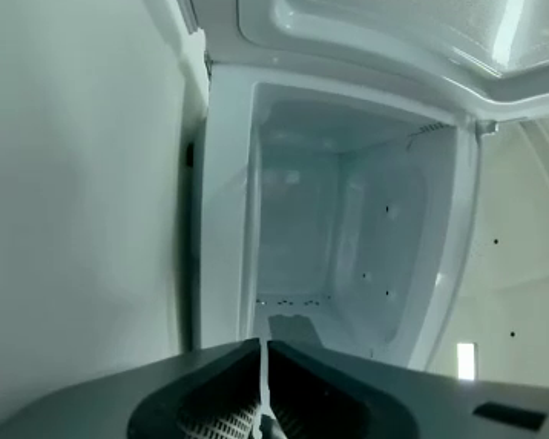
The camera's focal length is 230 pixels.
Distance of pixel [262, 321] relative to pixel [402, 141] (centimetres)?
Looks like 30.6 centimetres.
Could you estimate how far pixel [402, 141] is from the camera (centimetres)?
Estimated at 23.7 centimetres.
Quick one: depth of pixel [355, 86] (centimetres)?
Looks like 14.3 centimetres.
